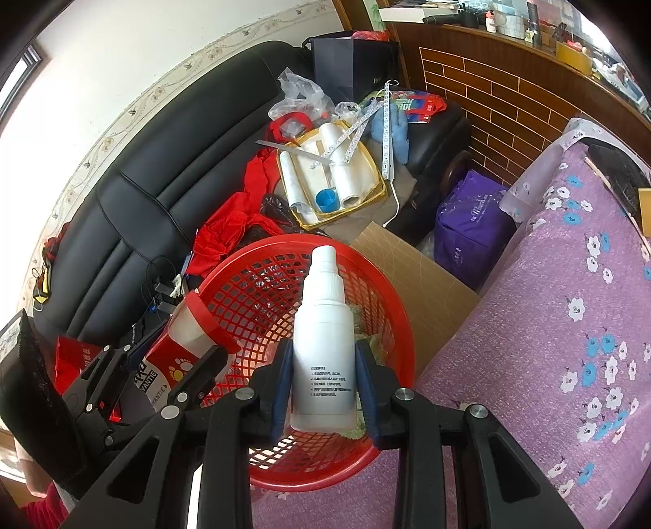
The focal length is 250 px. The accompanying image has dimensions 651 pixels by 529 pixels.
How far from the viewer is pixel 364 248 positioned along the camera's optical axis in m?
0.389

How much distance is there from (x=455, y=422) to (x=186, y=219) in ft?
3.138

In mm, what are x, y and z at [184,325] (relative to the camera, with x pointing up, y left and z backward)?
(-31, 96, -155)

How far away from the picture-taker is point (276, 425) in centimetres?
7.1

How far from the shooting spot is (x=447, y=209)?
29.33 inches

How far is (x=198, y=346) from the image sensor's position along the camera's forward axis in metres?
0.152

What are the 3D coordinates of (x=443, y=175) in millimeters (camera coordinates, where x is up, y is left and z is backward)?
(354, -411, -712)

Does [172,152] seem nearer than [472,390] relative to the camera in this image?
No

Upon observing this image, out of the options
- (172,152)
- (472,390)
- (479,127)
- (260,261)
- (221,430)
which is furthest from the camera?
(172,152)

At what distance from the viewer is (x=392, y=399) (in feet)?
0.248

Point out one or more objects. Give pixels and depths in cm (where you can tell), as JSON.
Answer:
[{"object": "purple flowered bed cover", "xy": [549, 346]}, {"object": "cardboard sheet", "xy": [414, 277], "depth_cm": 34.5}, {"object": "white spray bottle", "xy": [323, 350], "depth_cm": 10.6}, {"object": "purple bag", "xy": [467, 232], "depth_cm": 70.5}]

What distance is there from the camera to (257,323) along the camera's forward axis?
27.5 centimetres

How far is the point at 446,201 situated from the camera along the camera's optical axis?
0.758 m

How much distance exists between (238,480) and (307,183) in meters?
0.677

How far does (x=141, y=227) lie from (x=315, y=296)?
92.6 centimetres

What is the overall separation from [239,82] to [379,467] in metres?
1.076

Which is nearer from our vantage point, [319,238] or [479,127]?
[319,238]

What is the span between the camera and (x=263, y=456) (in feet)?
0.557
